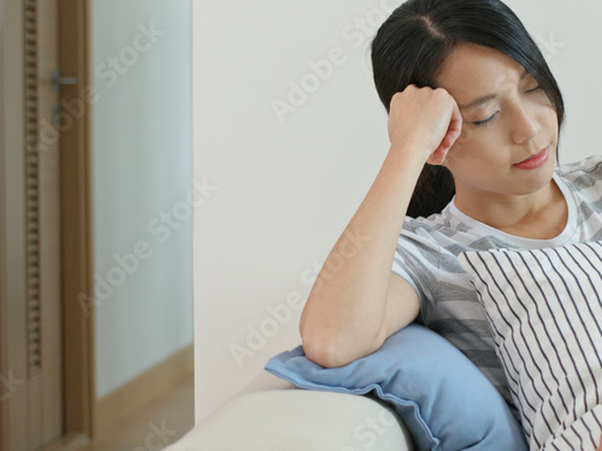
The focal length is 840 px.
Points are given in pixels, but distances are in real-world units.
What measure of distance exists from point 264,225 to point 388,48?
2.01 ft

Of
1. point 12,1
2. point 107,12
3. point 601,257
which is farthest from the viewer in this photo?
point 107,12

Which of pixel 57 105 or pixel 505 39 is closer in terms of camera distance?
pixel 505 39

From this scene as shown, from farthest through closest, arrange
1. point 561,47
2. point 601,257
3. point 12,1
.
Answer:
point 12,1 > point 561,47 > point 601,257

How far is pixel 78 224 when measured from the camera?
305 centimetres

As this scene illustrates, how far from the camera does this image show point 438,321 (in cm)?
129

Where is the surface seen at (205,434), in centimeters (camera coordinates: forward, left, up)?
(88, 10, -21)

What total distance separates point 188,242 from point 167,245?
208 millimetres

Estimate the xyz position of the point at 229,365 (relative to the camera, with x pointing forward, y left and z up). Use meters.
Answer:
(1.86, 0.15, -0.30)

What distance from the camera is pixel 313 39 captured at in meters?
1.79

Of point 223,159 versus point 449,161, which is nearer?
point 449,161

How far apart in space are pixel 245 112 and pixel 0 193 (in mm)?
1022

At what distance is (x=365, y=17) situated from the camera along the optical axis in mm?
1768

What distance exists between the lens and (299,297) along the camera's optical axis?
182 cm

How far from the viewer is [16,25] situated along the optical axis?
269 centimetres

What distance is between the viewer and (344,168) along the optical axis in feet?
5.89

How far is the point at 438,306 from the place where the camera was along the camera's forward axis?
50.3 inches

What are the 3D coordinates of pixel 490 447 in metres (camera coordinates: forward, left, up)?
(1.01, -0.23, -0.27)

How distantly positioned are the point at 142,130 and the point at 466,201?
2.34 m

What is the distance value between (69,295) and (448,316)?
207cm

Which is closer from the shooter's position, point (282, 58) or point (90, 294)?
point (282, 58)

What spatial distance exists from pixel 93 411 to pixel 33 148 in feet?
3.09

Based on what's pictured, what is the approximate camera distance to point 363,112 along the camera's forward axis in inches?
70.2
